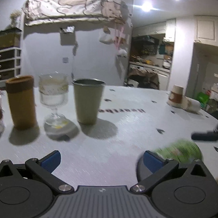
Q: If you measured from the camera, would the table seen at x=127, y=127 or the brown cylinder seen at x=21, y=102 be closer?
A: The brown cylinder.
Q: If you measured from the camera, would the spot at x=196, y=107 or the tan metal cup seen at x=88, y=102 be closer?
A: The tan metal cup seen at x=88, y=102.
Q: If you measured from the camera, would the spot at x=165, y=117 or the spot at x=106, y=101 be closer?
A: The spot at x=165, y=117.
